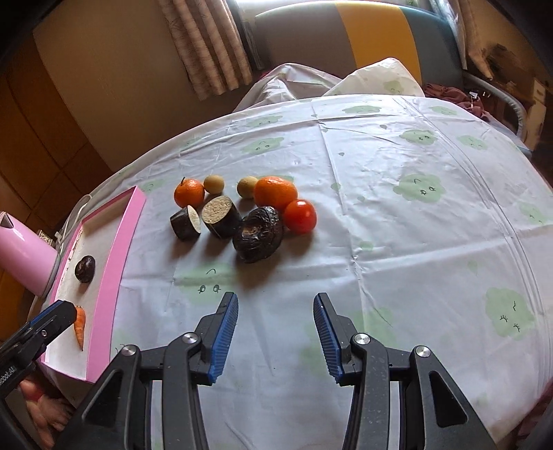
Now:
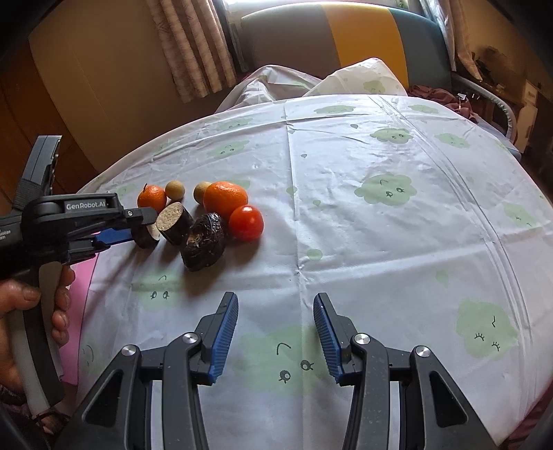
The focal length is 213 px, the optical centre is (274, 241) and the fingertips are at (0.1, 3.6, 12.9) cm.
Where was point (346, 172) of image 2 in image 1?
[383, 170]
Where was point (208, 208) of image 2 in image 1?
[260, 202]
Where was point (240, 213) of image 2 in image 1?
[295, 206]
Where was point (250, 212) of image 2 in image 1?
[304, 206]
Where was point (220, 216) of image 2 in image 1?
[276, 209]
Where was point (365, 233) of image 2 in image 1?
[407, 227]
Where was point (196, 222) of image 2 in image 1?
[250, 214]
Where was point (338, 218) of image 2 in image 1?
[382, 213]
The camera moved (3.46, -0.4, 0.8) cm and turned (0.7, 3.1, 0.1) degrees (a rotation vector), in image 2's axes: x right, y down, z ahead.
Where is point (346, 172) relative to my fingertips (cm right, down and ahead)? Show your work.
In image 1: (383, 170)
Lens distortion: too large to triangulate
Depth by eye ≈ 20.0 cm
Right of the camera ≈ 7.3 cm
Down from the camera ≈ -7.1 cm
From the fingertips = (right, down, depth) - fingertips = (7.3, -7.1, 20.0) - (0.1, 3.6, 12.9) = (7.2, -10.7, 7.1) cm
Between the fingers? no
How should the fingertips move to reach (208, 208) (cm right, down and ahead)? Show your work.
In image 1: (260, 202)
Lens distortion: too large to triangulate
Depth by eye ≈ 17.7 cm
Right of the camera ≈ -5.8 cm
Down from the camera ≈ -2.9 cm
From the fingertips = (right, down, depth) - fingertips = (-5.8, -2.9, 17.7) - (0.1, 3.6, 12.9) = (-5.9, -6.5, 4.8) cm
Between the fingers? no
